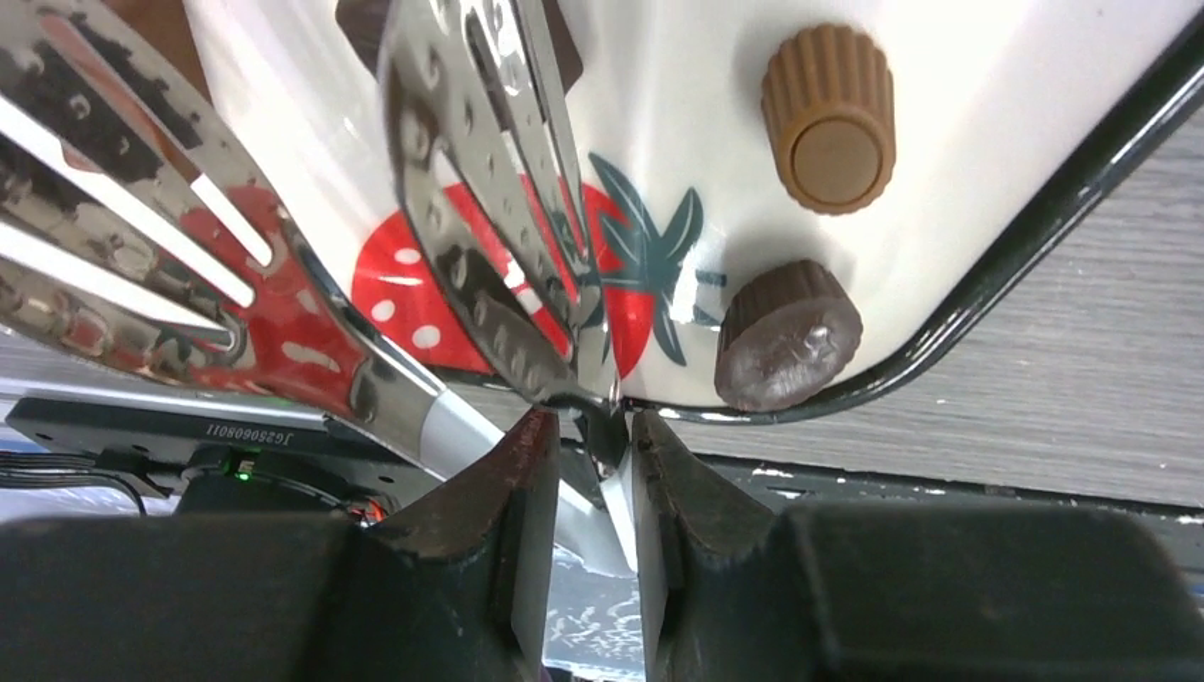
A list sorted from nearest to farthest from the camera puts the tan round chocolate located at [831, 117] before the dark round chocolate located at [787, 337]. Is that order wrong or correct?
Correct
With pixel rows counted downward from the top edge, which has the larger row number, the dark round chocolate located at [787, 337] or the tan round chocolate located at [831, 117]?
The dark round chocolate
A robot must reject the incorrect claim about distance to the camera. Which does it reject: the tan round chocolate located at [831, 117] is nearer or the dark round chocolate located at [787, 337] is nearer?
The dark round chocolate is nearer
